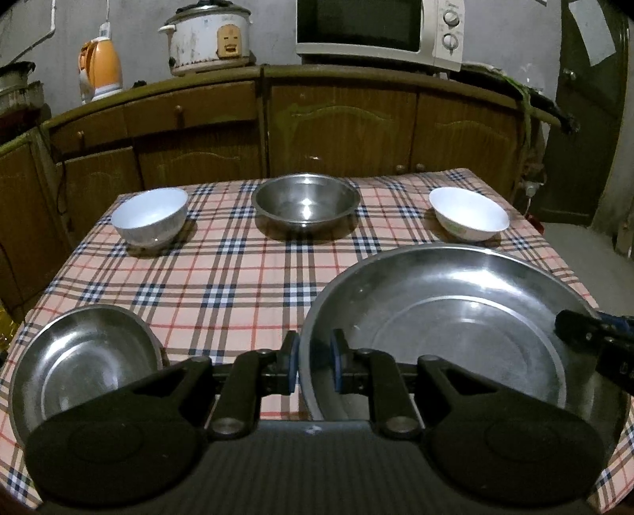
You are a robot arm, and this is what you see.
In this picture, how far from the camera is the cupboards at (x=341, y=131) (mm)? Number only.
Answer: 679
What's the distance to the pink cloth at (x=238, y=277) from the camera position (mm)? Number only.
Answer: 374
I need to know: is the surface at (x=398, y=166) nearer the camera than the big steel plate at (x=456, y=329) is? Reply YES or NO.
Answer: NO
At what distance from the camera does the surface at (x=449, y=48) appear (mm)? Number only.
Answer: 570
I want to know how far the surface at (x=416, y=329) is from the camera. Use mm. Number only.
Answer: 196
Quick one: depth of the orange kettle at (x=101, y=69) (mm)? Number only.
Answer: 582
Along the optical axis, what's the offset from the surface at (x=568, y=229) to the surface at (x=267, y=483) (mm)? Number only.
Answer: -1361
